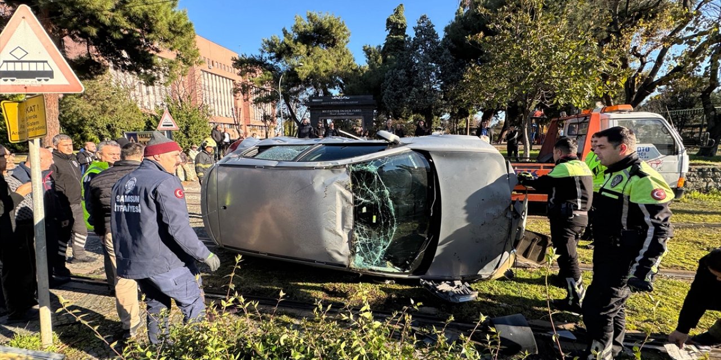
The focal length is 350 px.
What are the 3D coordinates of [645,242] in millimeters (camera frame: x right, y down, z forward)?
(1889, 417, 2303)

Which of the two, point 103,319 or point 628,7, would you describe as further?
point 628,7

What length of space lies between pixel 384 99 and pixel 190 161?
1311 cm

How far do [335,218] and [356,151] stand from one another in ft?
2.72

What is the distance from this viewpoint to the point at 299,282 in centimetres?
398

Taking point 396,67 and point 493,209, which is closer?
point 493,209

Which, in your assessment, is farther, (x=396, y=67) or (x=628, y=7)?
(x=396, y=67)

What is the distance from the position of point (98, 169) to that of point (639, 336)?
5.16m

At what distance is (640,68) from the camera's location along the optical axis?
1313cm

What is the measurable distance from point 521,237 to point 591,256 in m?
2.08

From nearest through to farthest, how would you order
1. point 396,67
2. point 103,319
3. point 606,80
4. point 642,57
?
point 103,319
point 606,80
point 642,57
point 396,67

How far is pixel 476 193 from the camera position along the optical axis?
10.6 feet

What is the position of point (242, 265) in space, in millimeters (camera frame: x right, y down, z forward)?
(-1521, 1107, 4473)

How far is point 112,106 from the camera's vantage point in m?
21.1

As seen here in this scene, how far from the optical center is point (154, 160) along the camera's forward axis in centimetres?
246

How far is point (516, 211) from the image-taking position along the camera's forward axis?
11.0 ft

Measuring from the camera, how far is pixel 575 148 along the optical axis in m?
3.61

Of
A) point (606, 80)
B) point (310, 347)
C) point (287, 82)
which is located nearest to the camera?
point (310, 347)

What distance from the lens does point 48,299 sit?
2.65 metres

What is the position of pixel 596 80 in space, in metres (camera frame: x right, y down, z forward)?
(6.19, -2.61, 9.11)

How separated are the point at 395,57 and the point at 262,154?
897 inches

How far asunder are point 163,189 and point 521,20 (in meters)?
10.9

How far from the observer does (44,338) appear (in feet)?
8.67
